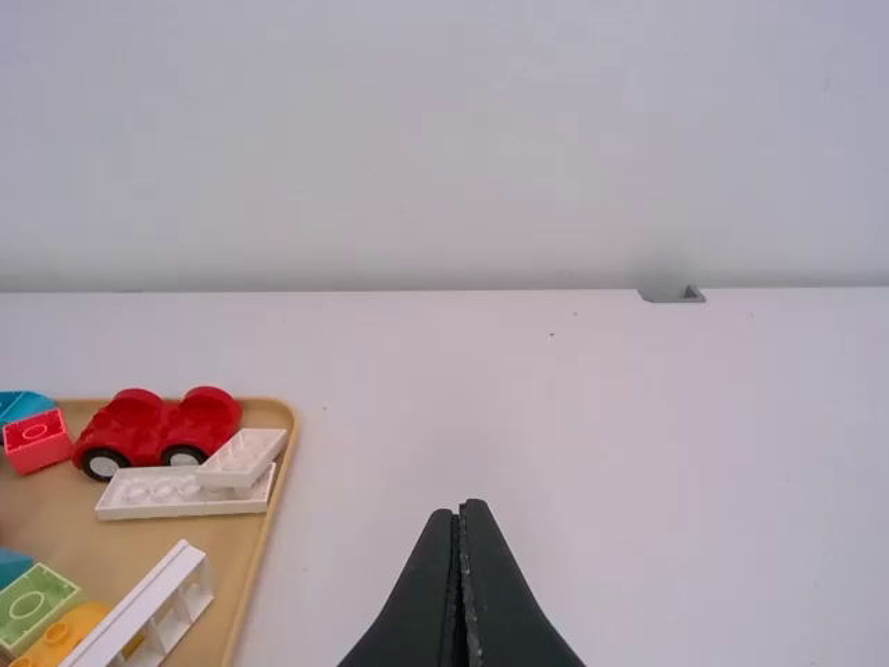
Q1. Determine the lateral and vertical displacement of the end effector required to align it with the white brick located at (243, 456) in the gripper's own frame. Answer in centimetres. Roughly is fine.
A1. 13 centimetres to the left / 14 centimetres down

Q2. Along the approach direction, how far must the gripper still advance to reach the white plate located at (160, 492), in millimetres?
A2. 173 millimetres

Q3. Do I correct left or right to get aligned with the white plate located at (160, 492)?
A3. Left

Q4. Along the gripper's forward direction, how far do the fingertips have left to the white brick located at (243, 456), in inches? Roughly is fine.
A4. 8 inches

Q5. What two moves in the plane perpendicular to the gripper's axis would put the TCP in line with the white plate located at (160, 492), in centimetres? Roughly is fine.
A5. 17 centimetres to the left / 15 centimetres down

